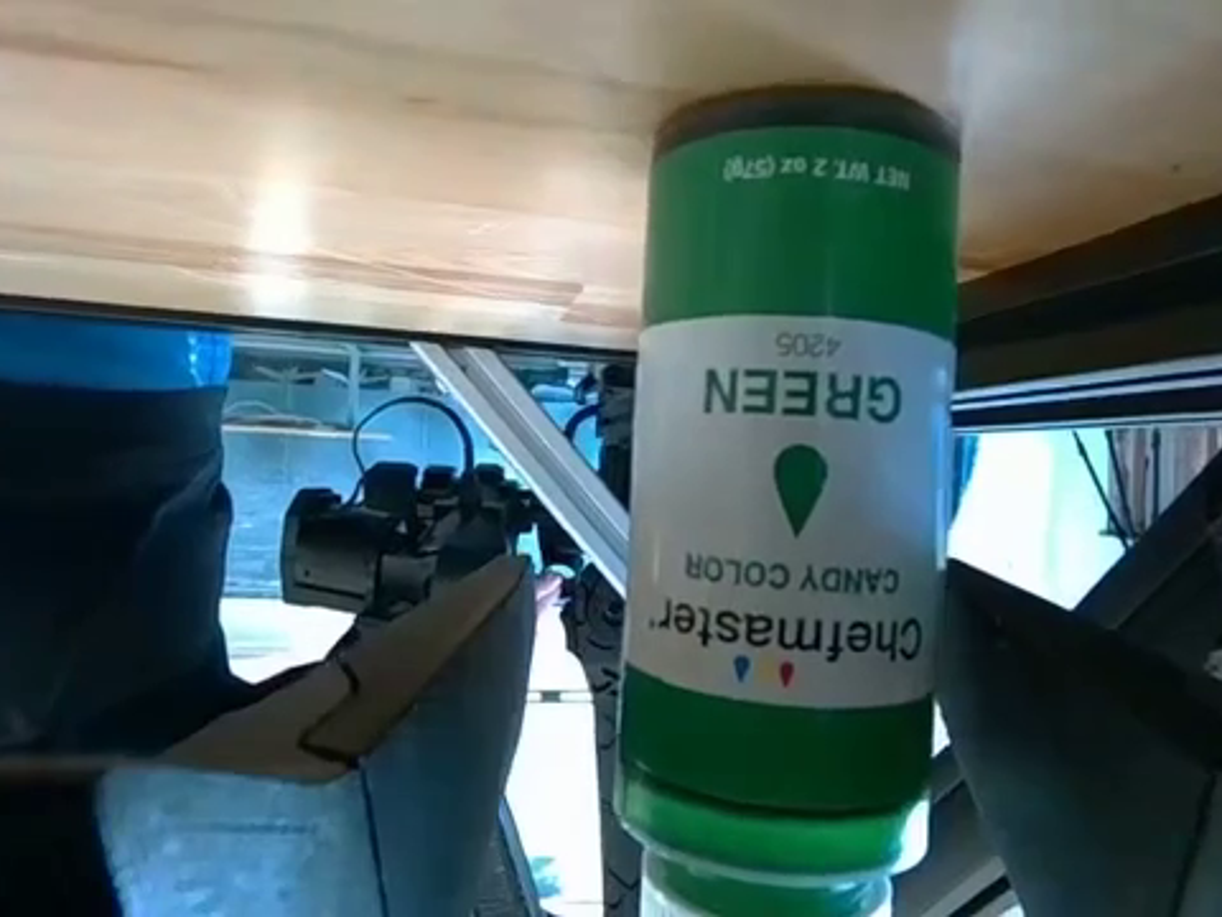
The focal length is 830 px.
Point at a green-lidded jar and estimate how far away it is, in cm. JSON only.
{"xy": [800, 243], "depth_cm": 7.7}
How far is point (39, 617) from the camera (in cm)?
49.2
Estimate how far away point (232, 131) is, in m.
0.102
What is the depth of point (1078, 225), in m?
0.115
